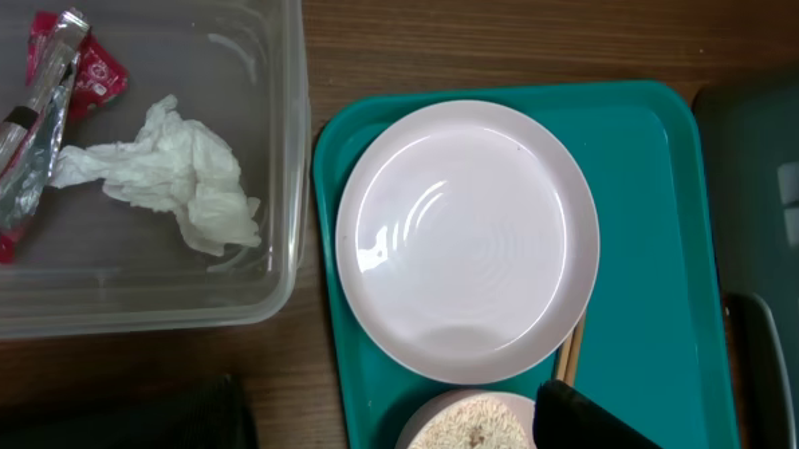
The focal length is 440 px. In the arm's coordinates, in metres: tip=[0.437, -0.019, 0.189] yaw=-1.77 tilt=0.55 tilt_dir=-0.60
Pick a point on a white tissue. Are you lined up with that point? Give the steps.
White tissue: at (170, 172)
Spot straight below the gripper: (316, 307)
Offset right in the picture ≈ -0.081 m
Offset up in the picture ≈ 0.076 m
Picture right, in the arm's axes = (cos(yaw), sin(yaw)) = (cos(-1.77), sin(-1.77)) = (-0.198, -0.980)
Picture up, in the arm's axes = (-sin(yaw), cos(yaw)) = (0.980, -0.198)
Move = offset right × picture right + offset up × picture up = -0.081 × (-0.198, -0.980) + 0.076 × (0.980, -0.198) = (0.091, 0.064) m
Goal = tip + move = (0.437, -0.019) + (0.091, 0.064) = (0.528, 0.045) m
Distance to move = √(0.091² + 0.064²) = 0.111 m
Lined up (within 0.02 m)? 0.111 ≥ 0.02, so no
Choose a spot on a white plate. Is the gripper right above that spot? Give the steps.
White plate: at (469, 227)
Spot straight below the gripper: (316, 307)
Offset right in the picture ≈ 0.103 m
Offset up in the picture ≈ 0.055 m
Picture right, in the arm's axes = (cos(yaw), sin(yaw)) = (cos(-1.77), sin(-1.77)) = (-0.198, -0.980)
Picture up, in the arm's axes = (-sin(yaw), cos(yaw)) = (0.980, -0.198)
Move = offset right × picture right + offset up × picture up = 0.103 × (-0.198, -0.980) + 0.055 × (0.980, -0.198) = (0.034, -0.112) m
Goal = tip + move = (0.437, -0.019) + (0.034, -0.112) = (0.471, -0.131) m
Distance to move = √(0.034² + (-0.112)²) = 0.117 m
Lined up (within 0.02 m)? 0.117 ≥ 0.02, so no
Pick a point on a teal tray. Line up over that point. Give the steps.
Teal tray: at (653, 374)
Spot straight below the gripper: (316, 307)
Offset right in the picture ≈ 0.264 m
Offset up in the picture ≈ -0.056 m
Picture right, in the arm's axes = (cos(yaw), sin(yaw)) = (cos(-1.77), sin(-1.77)) = (-0.198, -0.980)
Picture up, in the arm's axes = (-sin(yaw), cos(yaw)) = (0.980, -0.198)
Move = offset right × picture right + offset up × picture up = 0.264 × (-0.198, -0.980) + (-0.056) × (0.980, -0.198) = (-0.107, -0.248) m
Goal = tip + move = (0.437, -0.019) + (-0.107, -0.248) = (0.330, -0.267) m
Distance to move = √((-0.107)² + (-0.248)²) = 0.270 m
Lined up before the move (within 0.02 m)? 0.270 ≥ 0.02, so no
